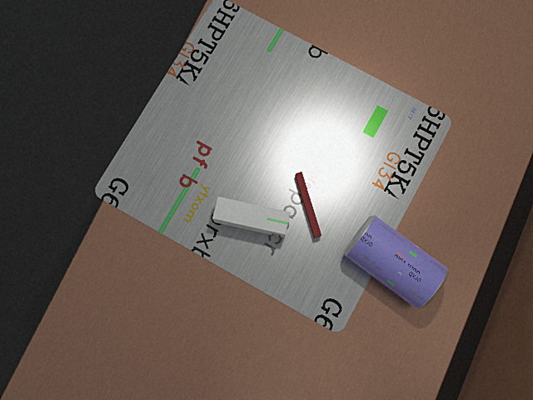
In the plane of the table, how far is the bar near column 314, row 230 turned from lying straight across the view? ~74 deg
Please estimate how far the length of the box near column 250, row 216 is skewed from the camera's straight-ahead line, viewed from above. ~76 deg
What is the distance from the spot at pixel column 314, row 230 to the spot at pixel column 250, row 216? ~3.5 inches
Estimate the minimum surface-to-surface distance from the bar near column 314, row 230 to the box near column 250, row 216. ~0.9 inches
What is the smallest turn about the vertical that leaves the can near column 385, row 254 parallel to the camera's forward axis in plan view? ~51 deg
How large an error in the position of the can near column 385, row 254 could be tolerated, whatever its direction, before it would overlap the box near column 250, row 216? ~3.2 inches
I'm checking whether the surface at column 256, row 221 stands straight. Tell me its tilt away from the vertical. ~90 deg
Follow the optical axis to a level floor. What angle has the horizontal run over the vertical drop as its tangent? ~10 deg
